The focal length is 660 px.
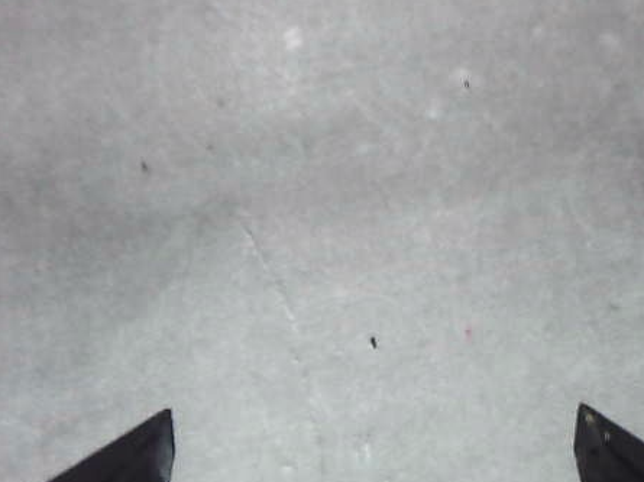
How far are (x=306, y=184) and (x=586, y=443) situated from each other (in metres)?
0.201

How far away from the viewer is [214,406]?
28.5cm

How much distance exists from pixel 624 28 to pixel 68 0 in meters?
0.250

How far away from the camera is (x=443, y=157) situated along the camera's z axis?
0.298 m

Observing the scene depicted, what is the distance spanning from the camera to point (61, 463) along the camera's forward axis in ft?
0.921

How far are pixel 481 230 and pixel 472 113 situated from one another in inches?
2.13

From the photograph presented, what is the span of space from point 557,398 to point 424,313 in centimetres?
7.3

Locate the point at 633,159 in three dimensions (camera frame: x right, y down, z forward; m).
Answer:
(0.146, -0.038, 0.301)

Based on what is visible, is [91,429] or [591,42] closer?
[91,429]

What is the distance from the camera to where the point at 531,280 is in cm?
29.5

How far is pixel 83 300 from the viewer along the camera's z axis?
0.940ft

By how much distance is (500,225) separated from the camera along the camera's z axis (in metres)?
0.297

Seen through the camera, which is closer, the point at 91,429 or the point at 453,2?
the point at 91,429

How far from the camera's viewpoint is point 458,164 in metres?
0.298

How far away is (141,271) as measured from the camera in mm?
289

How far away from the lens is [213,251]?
0.953ft

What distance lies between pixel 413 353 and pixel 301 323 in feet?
0.170

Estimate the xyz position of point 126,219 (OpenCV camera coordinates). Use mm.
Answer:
(-83, -9, 290)

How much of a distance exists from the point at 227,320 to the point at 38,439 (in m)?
0.091

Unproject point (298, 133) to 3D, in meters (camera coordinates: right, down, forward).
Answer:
(-0.010, -0.048, 0.296)
